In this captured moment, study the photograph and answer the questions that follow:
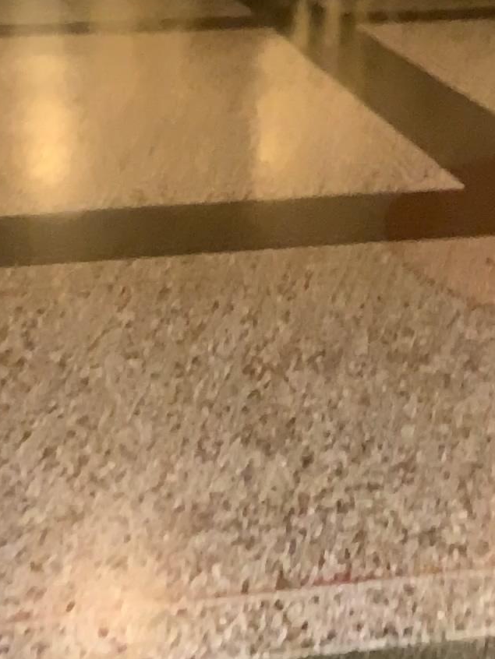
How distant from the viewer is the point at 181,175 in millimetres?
4790

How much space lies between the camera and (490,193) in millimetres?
4535

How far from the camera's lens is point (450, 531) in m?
2.48

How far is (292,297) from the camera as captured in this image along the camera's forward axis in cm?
363

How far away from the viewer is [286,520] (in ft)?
8.29

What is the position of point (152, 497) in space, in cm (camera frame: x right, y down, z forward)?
(-20, 35, 261)

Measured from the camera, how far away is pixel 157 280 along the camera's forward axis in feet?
12.3

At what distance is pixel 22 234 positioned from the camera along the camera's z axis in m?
4.06

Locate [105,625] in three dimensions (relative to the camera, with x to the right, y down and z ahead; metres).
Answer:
(-0.25, 0.52, 2.22)

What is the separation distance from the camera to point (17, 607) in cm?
226

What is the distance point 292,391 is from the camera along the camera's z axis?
3.07 meters
